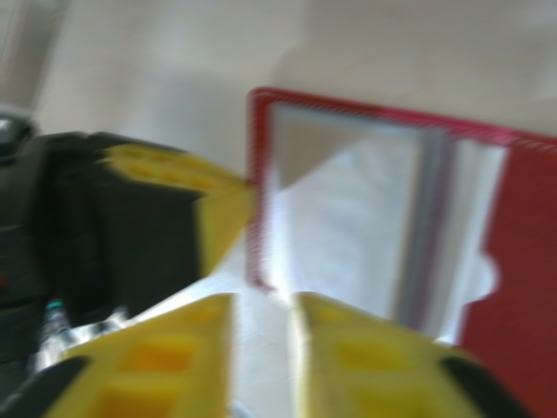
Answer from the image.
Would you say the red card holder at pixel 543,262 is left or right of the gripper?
Aligning the TCP with the red card holder at pixel 543,262 requires a shift to the right.
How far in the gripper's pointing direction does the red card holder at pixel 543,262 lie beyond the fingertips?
Depth-wise, along the approach, the red card holder at pixel 543,262 lies in front of the fingers by 1.1 in.
